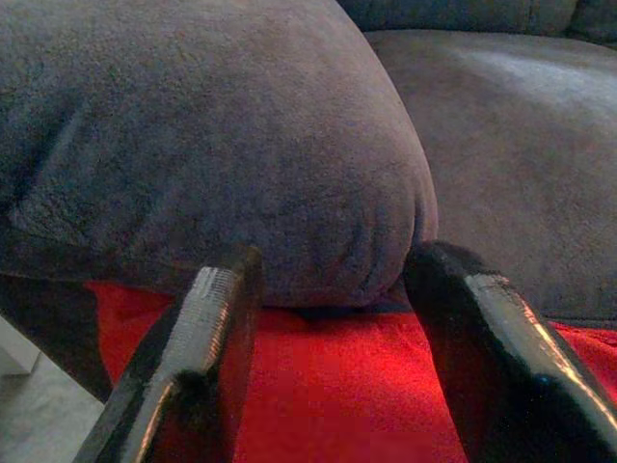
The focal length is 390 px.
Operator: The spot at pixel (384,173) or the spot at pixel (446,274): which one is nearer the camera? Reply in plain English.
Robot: When the spot at pixel (384,173) and the spot at pixel (446,274) are compared by distance to the camera, the closer is the spot at pixel (446,274).
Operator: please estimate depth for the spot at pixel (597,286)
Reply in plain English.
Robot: The z-distance from the camera to the spot at pixel (597,286) is 27.6 centimetres.
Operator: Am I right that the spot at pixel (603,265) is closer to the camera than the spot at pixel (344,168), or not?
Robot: No
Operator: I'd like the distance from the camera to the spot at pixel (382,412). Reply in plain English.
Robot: Relative to the camera, the spot at pixel (382,412) sits at a depth of 15.3 centimetres.
